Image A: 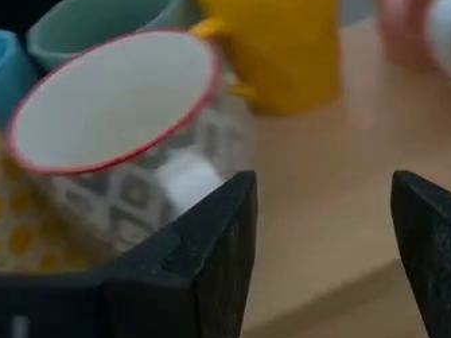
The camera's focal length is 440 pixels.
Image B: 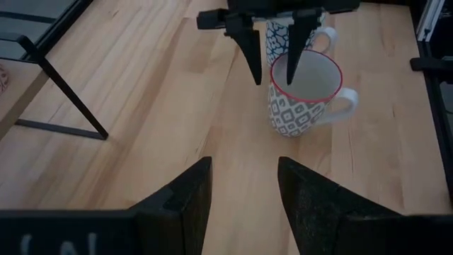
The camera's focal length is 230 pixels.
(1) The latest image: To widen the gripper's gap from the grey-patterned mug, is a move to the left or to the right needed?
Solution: left
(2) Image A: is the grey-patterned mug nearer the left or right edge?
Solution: left
